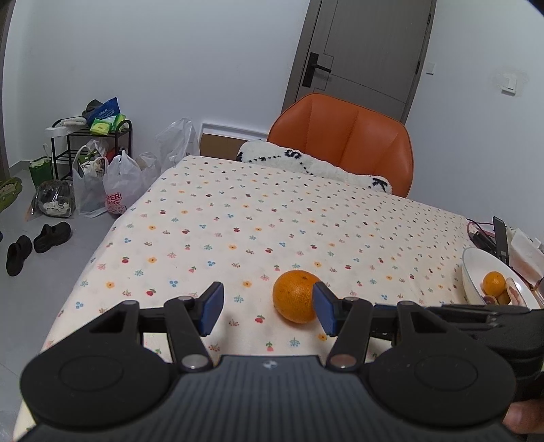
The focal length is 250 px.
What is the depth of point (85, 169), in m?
1.149
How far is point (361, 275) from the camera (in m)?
0.259
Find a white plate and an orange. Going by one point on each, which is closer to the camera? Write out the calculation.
White plate: at (478, 263), depth ≈ 29.3 cm
Orange: at (291, 292), depth ≈ 17.8 cm
Depths: 17.8 < 29.3
Closer: orange
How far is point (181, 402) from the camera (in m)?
0.043
